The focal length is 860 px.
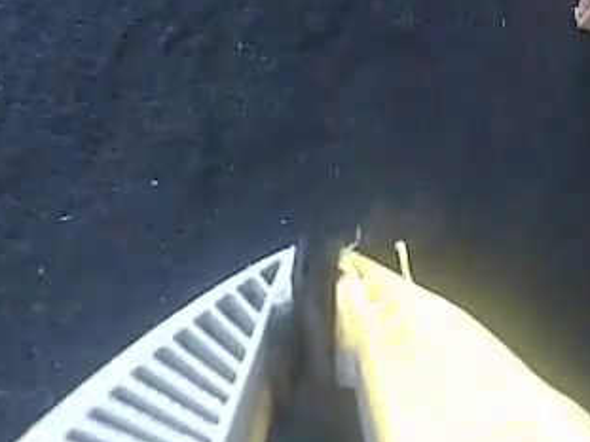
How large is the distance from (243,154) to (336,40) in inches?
1.17

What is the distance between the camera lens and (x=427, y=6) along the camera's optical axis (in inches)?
6.74

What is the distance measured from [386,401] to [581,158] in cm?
8.4

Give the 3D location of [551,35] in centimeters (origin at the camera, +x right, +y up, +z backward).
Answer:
(5.3, 3.8, -17.1)

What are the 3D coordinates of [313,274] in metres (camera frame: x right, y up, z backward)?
(0.004, -0.010, -0.160)

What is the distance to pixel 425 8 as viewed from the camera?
0.561 ft

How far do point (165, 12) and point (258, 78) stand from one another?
22 millimetres

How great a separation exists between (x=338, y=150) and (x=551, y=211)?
0.140 ft

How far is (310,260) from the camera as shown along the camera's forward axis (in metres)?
0.159

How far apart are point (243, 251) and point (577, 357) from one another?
64 millimetres

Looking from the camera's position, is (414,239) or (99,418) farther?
(414,239)

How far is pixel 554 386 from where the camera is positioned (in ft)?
0.513

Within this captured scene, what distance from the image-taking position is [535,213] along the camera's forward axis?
163mm

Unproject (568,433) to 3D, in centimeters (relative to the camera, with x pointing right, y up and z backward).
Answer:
(3.0, -2.3, -9.3)

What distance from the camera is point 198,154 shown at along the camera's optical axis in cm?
16.3

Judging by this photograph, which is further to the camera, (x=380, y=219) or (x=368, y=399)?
(x=380, y=219)

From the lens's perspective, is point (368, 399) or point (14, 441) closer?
point (368, 399)

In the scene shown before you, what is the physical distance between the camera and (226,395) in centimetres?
10.7

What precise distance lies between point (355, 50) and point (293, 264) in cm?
5.3

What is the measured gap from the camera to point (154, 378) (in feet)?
0.360

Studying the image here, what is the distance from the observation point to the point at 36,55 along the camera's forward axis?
0.546 ft
